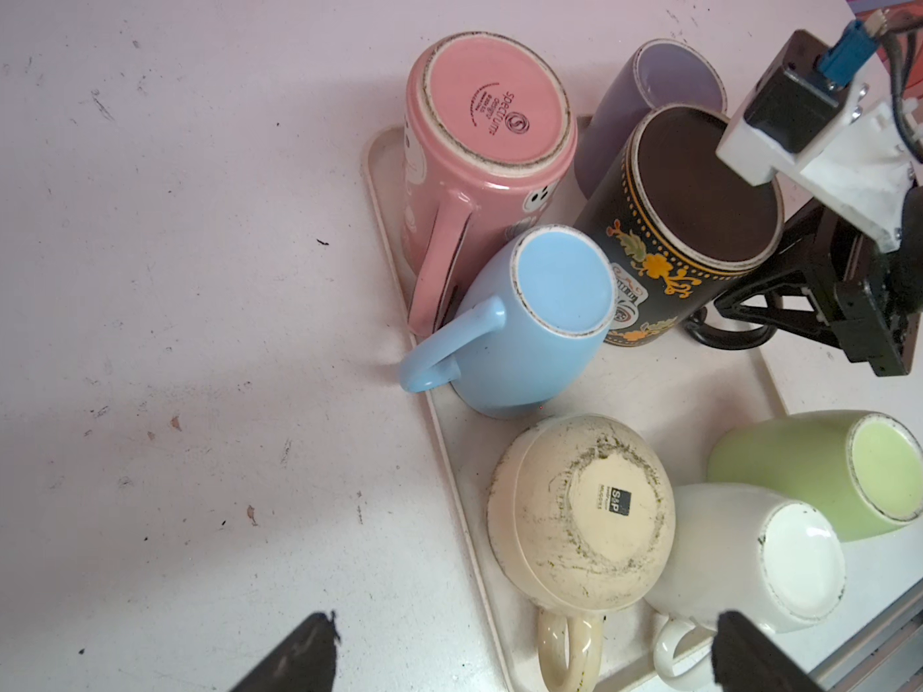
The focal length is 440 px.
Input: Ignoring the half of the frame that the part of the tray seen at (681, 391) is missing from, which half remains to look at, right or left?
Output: Right
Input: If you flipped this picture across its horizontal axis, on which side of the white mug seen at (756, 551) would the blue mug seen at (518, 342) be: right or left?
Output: Left
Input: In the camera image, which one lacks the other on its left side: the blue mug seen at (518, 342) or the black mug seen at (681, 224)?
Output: The blue mug
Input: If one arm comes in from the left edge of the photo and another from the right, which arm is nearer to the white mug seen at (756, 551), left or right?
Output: Right
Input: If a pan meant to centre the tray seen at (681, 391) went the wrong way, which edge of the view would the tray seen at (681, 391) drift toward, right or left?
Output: Right
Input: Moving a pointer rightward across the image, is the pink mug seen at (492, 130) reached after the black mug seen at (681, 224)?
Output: No
